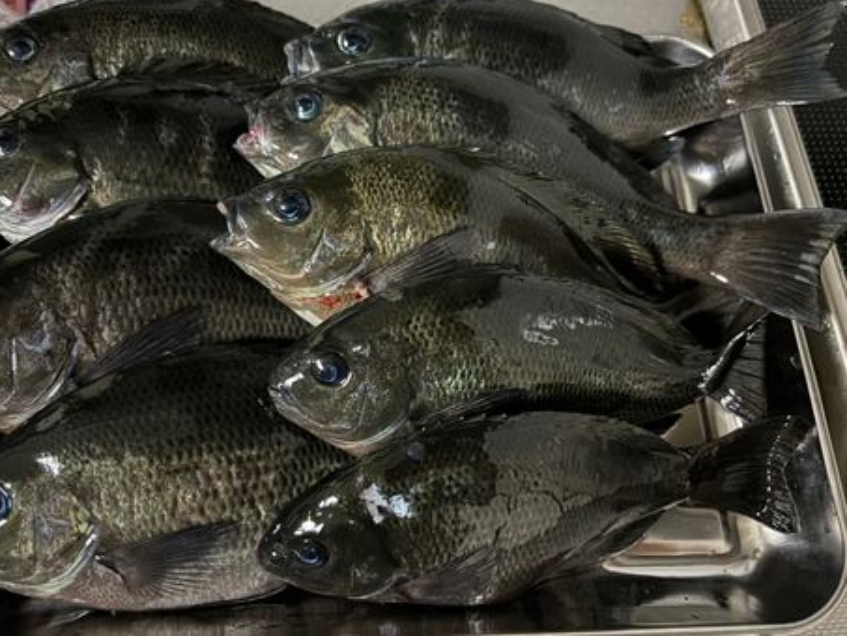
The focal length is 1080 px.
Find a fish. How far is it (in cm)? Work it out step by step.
Location: (513, 505)
Edges: (258, 550), (797, 449)
Span in pixels = √((797 - 258)² + (550 - 449)²) = 548 px
True span ≈ 28.0 cm
Distance = focal length · true span / span in pixels = 1080 · 28.0 / 548 = 55.2 cm
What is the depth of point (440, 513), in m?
0.539
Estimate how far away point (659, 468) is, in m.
0.587
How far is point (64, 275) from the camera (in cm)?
58.7
